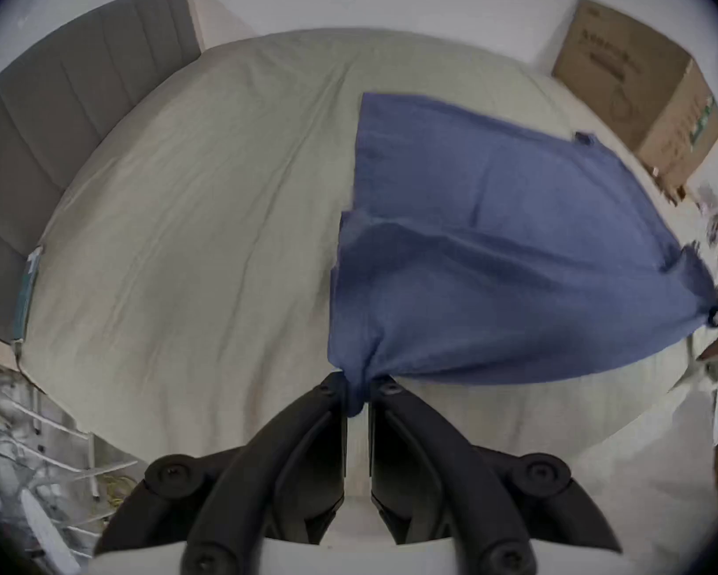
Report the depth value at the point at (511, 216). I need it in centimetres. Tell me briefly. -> Along the camera's viewing axis, the point at (511, 216) is 21.8 cm out.
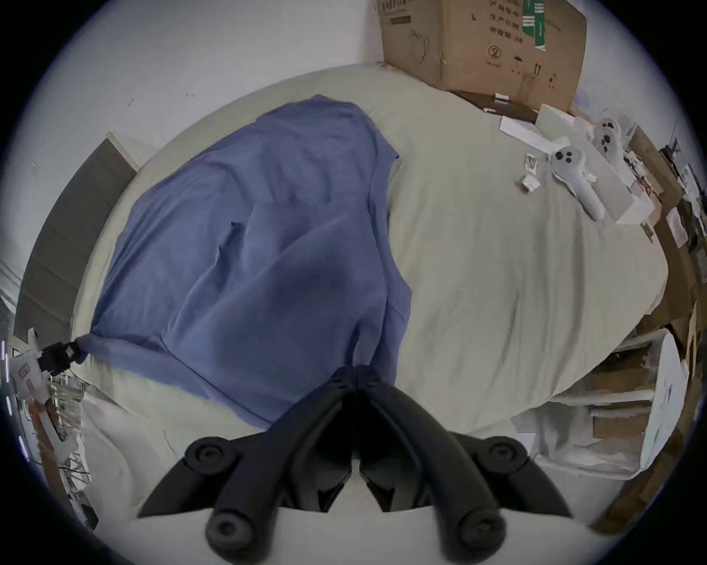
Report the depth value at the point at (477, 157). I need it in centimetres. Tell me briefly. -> Along the camera's viewing axis, the point at (477, 157) is 20.3 cm out.
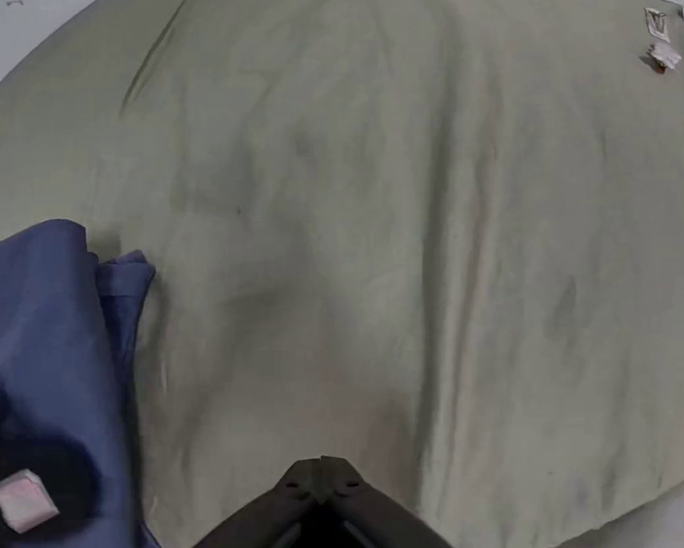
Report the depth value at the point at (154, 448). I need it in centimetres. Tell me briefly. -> Along the camera's viewing axis, the point at (154, 448) is 14.1 cm out.
